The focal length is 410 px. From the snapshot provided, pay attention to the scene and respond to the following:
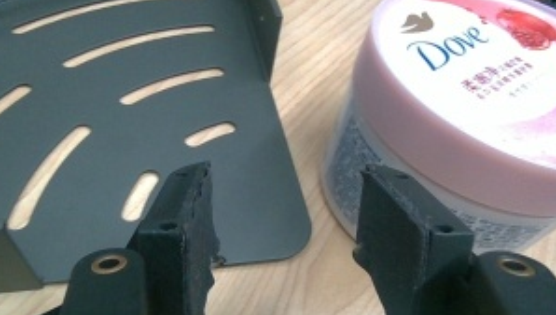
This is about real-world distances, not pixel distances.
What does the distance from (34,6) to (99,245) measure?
0.536 feet

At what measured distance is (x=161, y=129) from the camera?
18.6 centimetres

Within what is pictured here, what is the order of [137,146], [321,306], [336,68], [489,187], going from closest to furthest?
1. [489,187]
2. [321,306]
3. [137,146]
4. [336,68]

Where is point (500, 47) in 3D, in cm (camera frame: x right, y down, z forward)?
(7.4, -3.6, 14.3)

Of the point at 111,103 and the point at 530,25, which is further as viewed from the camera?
the point at 111,103

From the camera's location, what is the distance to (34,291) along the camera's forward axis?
0.130 m

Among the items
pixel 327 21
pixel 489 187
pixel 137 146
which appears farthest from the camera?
pixel 327 21

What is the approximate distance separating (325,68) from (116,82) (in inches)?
4.56

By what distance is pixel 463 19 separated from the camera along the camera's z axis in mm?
151

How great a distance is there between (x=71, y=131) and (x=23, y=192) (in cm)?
3.6

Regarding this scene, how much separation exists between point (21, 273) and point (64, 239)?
2.3 cm

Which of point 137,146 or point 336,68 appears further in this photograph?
point 336,68

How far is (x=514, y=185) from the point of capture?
0.375 feet

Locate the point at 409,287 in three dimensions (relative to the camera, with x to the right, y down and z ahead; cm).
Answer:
(2.6, 2.6, 7.9)

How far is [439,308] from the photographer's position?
7.8 centimetres

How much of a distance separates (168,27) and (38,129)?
0.099 metres

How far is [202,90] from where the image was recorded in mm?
207

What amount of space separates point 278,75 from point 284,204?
8.7 centimetres

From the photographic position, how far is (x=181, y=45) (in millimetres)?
228

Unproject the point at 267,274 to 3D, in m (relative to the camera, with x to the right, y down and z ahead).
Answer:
(-0.004, 0.044, 0.150)

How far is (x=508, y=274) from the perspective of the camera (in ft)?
0.225

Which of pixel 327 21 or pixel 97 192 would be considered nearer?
pixel 97 192

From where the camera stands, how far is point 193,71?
0.216m
